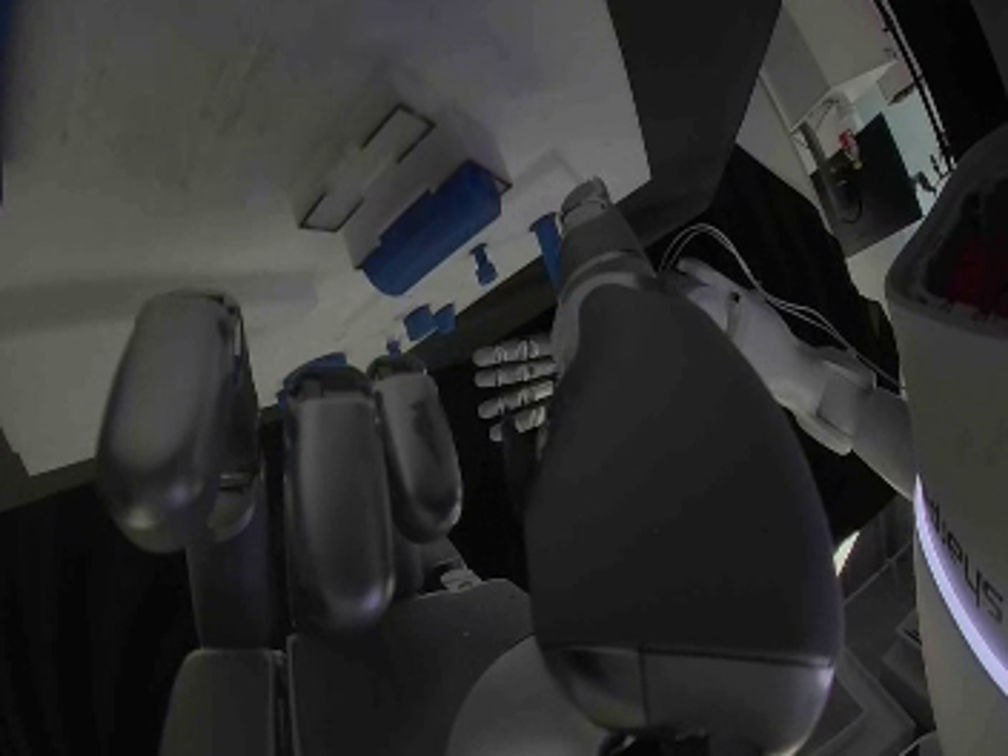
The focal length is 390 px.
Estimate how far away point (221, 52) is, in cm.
7.2
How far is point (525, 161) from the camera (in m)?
0.193
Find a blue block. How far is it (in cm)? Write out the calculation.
Pixel: (436, 224)
Endpoints: (370, 281), (494, 179)
Span in the image = √((494 − 370)² + (281 − 179)²) = 161 px
Real span ≈ 6.4 cm
Depth = focal length × real span ÷ span in the image = 390 × 6.4 ÷ 161 = 15.5 cm
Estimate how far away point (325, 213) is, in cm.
13.2
